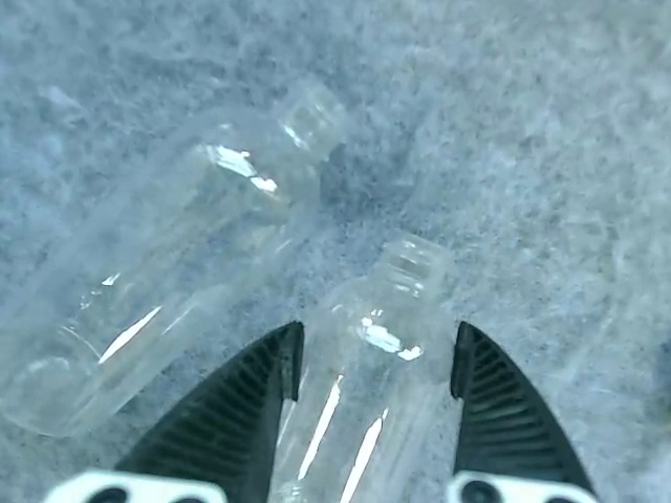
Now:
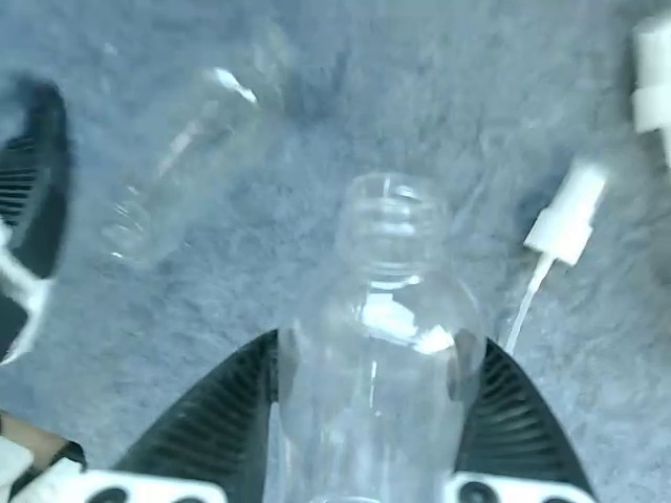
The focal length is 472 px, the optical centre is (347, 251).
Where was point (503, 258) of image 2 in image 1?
[638, 422]
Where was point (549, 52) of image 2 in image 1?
out of view
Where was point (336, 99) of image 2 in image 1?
[396, 179]
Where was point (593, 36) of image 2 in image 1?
out of view
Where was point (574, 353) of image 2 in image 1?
out of view
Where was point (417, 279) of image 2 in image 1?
hidden
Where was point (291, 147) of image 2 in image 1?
[327, 244]
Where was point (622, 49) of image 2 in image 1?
out of view
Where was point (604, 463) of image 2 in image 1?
out of view
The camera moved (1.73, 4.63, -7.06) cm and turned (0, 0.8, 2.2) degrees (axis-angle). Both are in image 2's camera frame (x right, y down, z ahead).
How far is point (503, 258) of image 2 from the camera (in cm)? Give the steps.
Same point in image 1: (638, 422)
Lens distortion: small
Corrected for the turn = (638, 422) rotated by (0, -0.8, -2.2) degrees = (635, 409)
Parallax in y = 409 - 258 = 151 px
Pixels from centre = 409 - 251 = 158 px
Depth = (focal length * move down - pixels from centre * move ahead) / parallax = (472 * 4.63 - 158 * (-7.06)) / 151 = (2185.36 - (-1115.48)) / 151 = 3300.84 / 151 = 21.9 cm
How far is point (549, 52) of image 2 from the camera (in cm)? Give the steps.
Same point in image 1: out of view, so can't triangulate
Estimated depth ~ 20.3 cm
